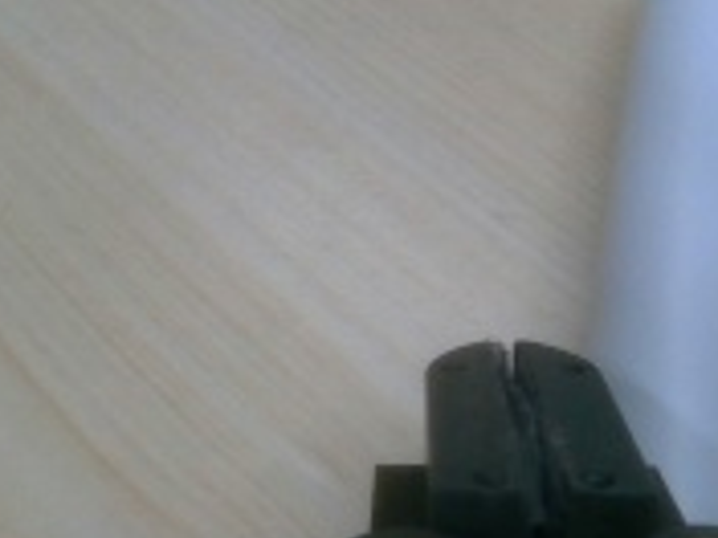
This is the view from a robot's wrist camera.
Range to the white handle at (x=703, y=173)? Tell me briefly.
The white handle at (x=703, y=173) is at a depth of 13.2 centimeters.

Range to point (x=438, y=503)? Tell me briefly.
Point (x=438, y=503) is at a depth of 7.4 centimeters.

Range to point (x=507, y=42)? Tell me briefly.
Point (x=507, y=42) is at a depth of 16.4 centimeters.

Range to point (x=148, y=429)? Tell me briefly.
Point (x=148, y=429) is at a depth of 13.8 centimeters.

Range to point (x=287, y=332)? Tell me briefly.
Point (x=287, y=332) is at a depth of 14.3 centimeters.

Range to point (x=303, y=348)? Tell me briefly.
Point (x=303, y=348) is at a depth of 14.1 centimeters.

